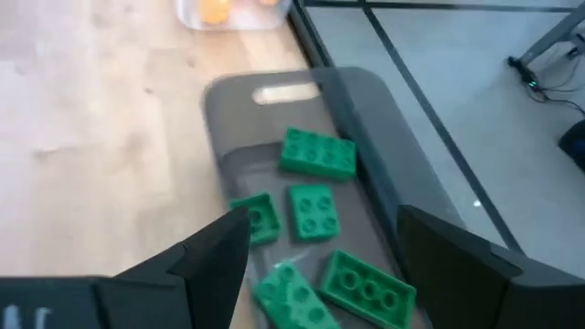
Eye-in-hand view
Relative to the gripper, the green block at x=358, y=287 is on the right.
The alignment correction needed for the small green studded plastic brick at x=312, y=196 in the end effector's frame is 0.004 m right and 0.046 m down.
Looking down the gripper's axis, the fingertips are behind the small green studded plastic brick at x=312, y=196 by 0.109 m.
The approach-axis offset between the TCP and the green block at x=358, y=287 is 0.063 m.
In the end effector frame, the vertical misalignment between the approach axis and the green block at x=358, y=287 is 0.092 m down.
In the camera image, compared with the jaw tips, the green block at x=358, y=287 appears lower.
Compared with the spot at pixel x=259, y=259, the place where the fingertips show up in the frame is higher.
